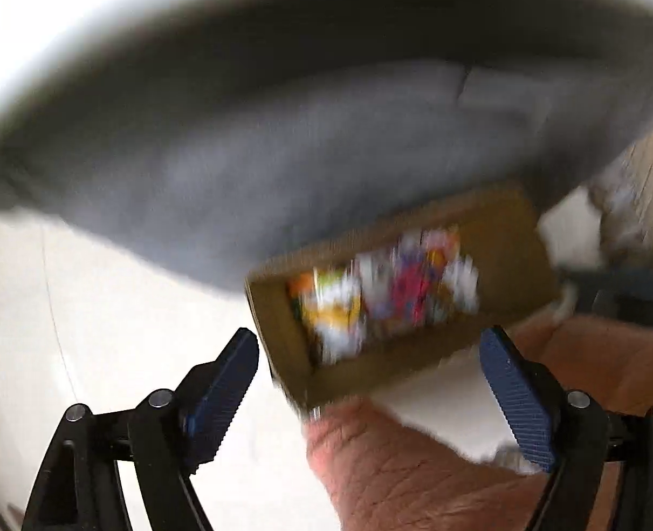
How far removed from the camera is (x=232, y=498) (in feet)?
2.48

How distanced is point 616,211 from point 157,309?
129.4 cm

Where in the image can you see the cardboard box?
(498, 242)

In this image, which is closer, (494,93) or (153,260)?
(494,93)

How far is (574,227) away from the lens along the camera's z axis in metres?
0.77

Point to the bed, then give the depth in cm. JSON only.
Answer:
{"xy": [272, 140], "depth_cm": 16.1}

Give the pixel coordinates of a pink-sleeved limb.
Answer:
(476, 506)

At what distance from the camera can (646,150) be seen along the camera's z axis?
19.73 inches

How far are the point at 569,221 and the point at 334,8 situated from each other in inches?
38.78

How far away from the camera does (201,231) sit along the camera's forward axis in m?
0.27

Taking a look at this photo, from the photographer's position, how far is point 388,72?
0.398 ft

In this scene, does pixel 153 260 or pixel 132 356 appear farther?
pixel 132 356

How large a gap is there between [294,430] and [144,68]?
84.4 cm

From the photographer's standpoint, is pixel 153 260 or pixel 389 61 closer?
pixel 389 61

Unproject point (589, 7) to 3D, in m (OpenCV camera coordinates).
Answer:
(0.100, -0.103, 0.068)

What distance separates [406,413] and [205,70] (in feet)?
2.72

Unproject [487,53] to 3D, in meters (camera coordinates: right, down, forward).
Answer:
(0.068, -0.093, 0.111)

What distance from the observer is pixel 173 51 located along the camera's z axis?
0.08m

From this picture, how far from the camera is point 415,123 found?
6.72 inches

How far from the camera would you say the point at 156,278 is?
2.596 ft
